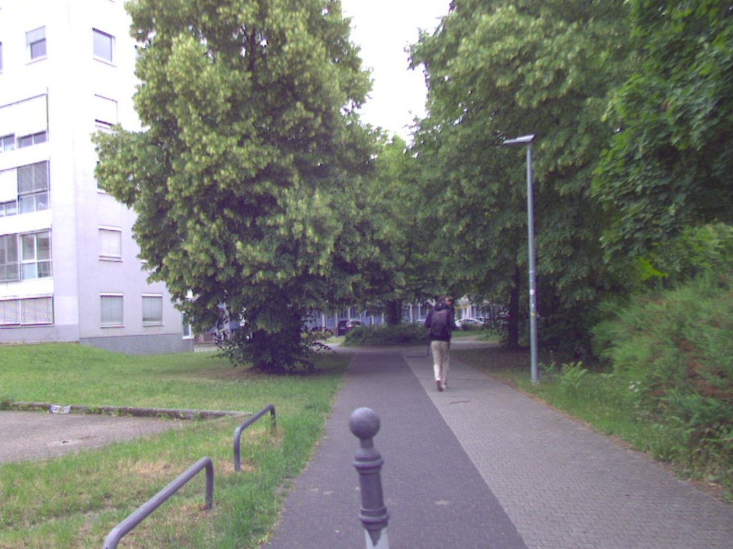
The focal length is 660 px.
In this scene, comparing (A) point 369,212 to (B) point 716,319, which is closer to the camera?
(B) point 716,319

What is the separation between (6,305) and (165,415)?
2472 cm

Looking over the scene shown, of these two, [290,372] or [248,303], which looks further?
[290,372]

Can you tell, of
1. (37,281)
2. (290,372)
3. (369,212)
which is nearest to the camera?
(369,212)

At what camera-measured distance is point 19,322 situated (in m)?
29.1

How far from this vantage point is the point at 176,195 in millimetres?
14579

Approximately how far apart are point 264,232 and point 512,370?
282 inches

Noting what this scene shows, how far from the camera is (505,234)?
51.2 feet

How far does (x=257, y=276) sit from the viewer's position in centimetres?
1411

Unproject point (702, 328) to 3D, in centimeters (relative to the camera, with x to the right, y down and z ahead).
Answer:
(325, 53, 716)

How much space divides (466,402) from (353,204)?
6103 mm

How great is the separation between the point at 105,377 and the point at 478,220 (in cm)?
1122

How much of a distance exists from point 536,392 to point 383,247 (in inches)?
220

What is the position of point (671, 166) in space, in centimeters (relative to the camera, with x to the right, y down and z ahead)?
(487, -169, 1191)

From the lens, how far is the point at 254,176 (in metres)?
14.6

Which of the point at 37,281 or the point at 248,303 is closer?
the point at 248,303

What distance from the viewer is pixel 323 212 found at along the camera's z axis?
1407cm

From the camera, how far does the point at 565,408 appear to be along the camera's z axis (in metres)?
10.0

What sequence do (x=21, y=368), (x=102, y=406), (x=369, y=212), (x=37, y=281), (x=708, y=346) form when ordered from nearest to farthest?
(x=708, y=346) < (x=102, y=406) < (x=369, y=212) < (x=21, y=368) < (x=37, y=281)

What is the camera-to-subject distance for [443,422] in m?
9.04

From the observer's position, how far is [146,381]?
16.6 metres

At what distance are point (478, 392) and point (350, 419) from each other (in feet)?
13.1

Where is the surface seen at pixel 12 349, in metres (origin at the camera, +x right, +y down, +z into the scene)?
(-14.20, 2.90, 24.76)
